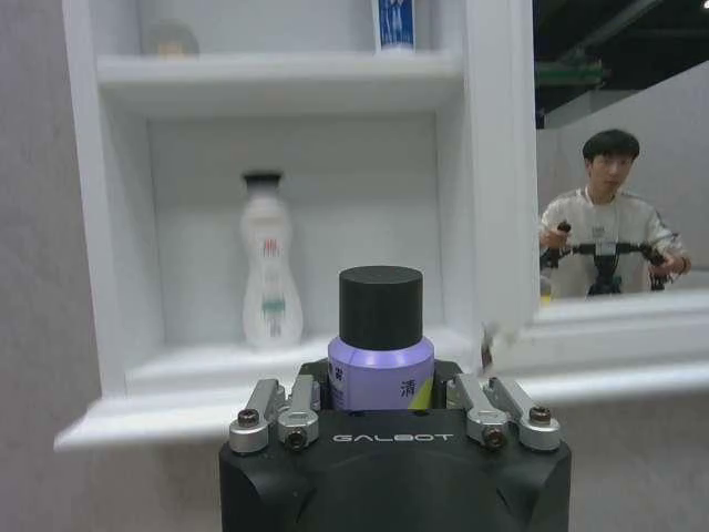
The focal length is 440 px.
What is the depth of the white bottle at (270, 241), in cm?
35.7
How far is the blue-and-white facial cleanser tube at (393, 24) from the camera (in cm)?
36.5
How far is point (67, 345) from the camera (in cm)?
40.2
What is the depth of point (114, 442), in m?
0.285
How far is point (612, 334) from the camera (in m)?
0.322
